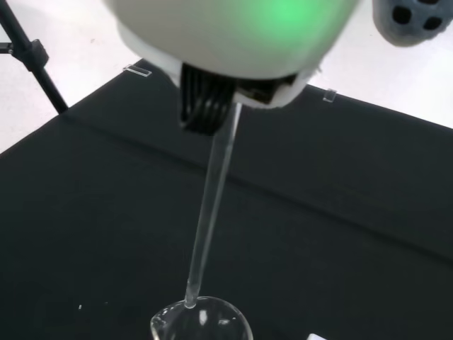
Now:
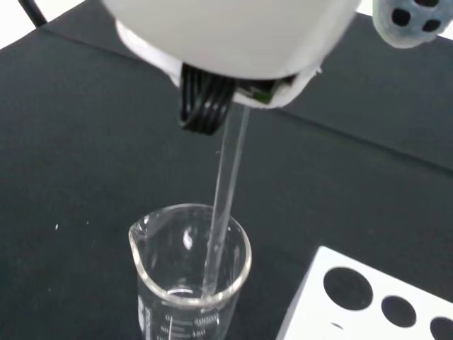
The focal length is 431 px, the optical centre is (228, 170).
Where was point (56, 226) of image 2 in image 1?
[80, 305]
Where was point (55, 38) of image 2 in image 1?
[76, 125]
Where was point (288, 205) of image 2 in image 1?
[283, 284]
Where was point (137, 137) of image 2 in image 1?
[149, 219]
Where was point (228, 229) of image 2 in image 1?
[234, 318]
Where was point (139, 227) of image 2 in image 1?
[158, 318]
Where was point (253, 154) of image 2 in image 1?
[251, 234]
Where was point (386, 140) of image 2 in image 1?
[369, 221]
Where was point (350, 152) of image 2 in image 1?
[337, 233]
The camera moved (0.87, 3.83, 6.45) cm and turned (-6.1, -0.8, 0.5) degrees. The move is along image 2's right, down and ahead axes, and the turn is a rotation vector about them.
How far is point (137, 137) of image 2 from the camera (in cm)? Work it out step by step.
Same point in image 1: (149, 219)
Lens distortion: small
With the camera's turn undone = (149, 219) rotated by (6.1, 0.8, -0.5) degrees = (156, 173)
Disparity in y = 173 − 137 = 36 px
Pixels from centre = 173 − 170 = 3 px
Depth = (focal length × move down − pixels from centre × move ahead) / disparity = (431 × 3.83 − 3 × 6.45) / 36 = (1650.73 − 19.35) / 36 = 1631.38 / 36 = 45.3 cm
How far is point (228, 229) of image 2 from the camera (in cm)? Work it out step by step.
Same point in image 1: (234, 318)
Lens distortion: small
With the camera's turn undone = (234, 318) rotated by (6.1, 0.8, -0.5) degrees = (241, 268)
Disparity in y = 268 − 229 = 39 px
Pixels from centre = 268 − 170 = 98 px
Depth = (focal length × move down − pixels from centre × move ahead) / disparity = (431 × 3.83 − 98 × 6.45) / 39 = (1650.73 − 632.1) / 39 = 1018.63 / 39 = 26.1 cm
